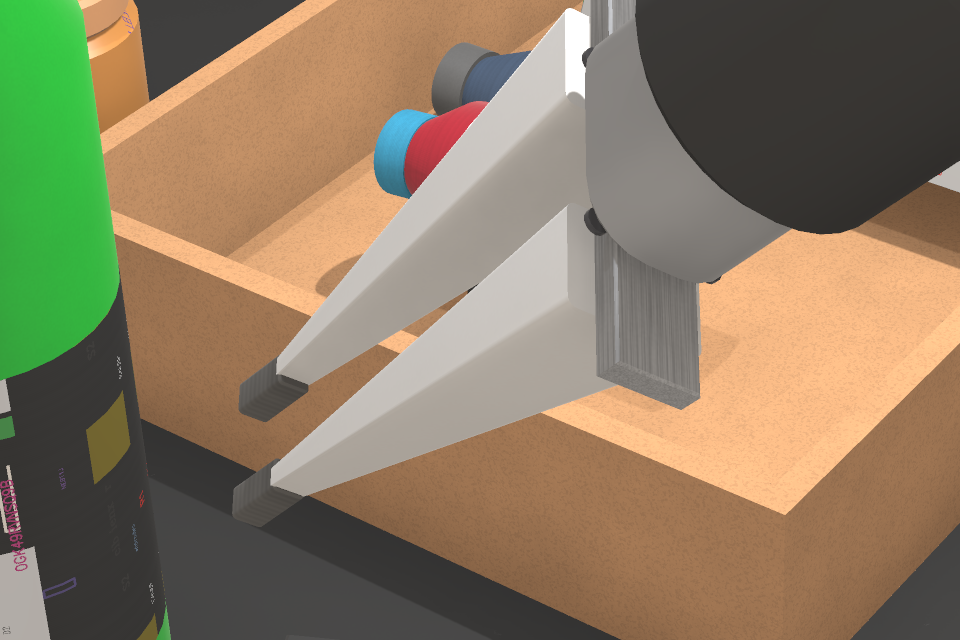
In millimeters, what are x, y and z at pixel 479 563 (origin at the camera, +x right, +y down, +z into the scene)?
(0, 76, 909)

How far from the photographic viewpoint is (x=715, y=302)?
3.346 ft

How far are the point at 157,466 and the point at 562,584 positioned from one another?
155 millimetres

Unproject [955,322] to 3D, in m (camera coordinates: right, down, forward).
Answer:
(0.144, 0.001, 0.882)

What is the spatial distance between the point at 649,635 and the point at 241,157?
0.870ft

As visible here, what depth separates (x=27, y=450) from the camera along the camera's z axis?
0.76 m

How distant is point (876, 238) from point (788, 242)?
0.104 ft

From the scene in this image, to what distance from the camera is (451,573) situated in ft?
3.00

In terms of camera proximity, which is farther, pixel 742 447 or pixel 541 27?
pixel 541 27

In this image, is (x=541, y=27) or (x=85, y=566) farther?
(x=541, y=27)

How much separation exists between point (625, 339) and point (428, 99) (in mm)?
651

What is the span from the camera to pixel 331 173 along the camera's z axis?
109.2cm

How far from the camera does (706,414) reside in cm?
96.8

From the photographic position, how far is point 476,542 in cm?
90.5

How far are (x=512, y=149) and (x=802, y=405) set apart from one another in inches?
18.08

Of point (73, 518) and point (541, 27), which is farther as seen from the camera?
point (541, 27)

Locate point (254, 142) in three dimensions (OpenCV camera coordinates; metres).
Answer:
(-0.081, -0.064, 1.047)

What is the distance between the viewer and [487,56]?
3.587ft

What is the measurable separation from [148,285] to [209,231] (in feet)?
0.33

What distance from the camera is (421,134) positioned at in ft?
3.22

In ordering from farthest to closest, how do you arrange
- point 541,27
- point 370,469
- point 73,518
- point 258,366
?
point 541,27, point 258,366, point 73,518, point 370,469

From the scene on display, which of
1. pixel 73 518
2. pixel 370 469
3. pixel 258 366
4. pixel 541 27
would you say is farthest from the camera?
pixel 541 27

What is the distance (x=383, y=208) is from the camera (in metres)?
1.08
